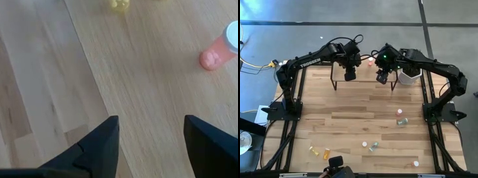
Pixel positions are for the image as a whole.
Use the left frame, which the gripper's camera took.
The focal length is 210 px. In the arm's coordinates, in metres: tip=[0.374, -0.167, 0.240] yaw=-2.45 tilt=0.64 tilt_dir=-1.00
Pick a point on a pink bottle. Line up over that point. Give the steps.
Pink bottle: pixel (226, 47)
Going straight down, the gripper lands at: (136, 135)
Offset right in the picture ≈ 0.070 m
Offset up in the picture ≈ 0.068 m
Picture right, in the arm's axes = (cos(yaw), sin(yaw)) = (cos(-2.45), sin(-2.45)) = (-0.770, -0.638)
Picture up, in the arm's axes = (-sin(yaw), cos(yaw)) = (0.638, -0.770)
Move = offset right × picture right + offset up × picture up = 0.070 × (-0.770, -0.638) + 0.068 × (0.638, -0.770) = (-0.011, -0.097) m
Goal = tip + move = (0.374, -0.167) + (-0.011, -0.097) = (0.363, -0.264) m
Length of the move = √((-0.011)² + (-0.097)²) = 0.098 m
Lined up before the move (within 0.02 m)? 0.098 ≥ 0.02, so no
